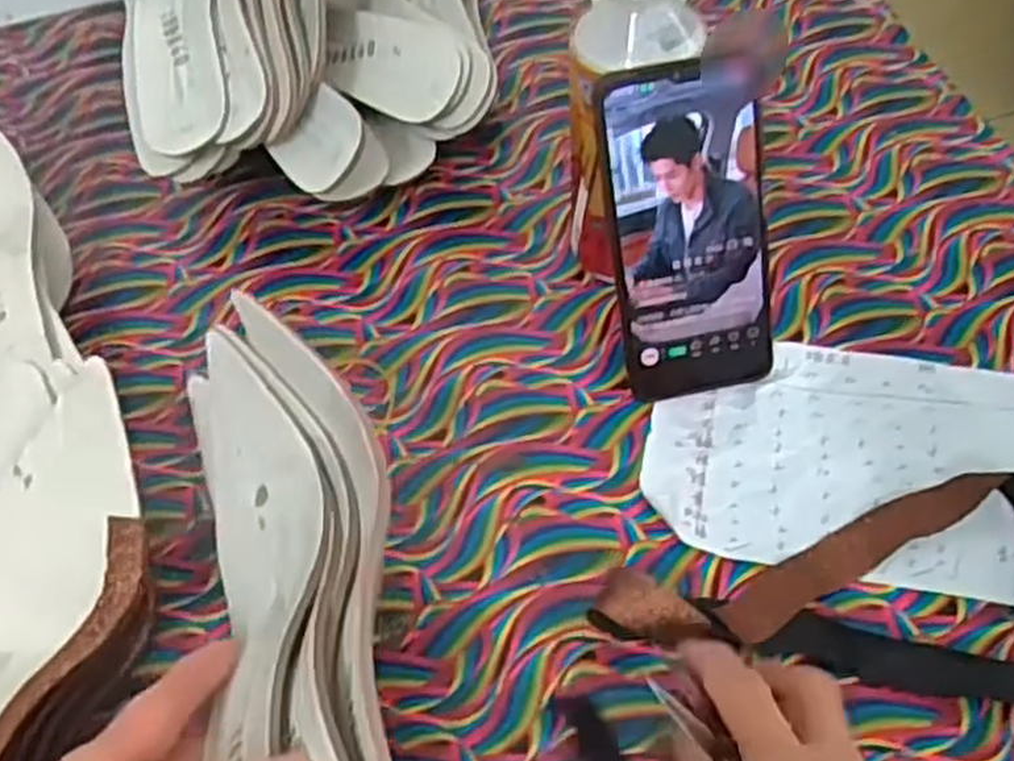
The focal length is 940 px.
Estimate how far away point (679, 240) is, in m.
0.444
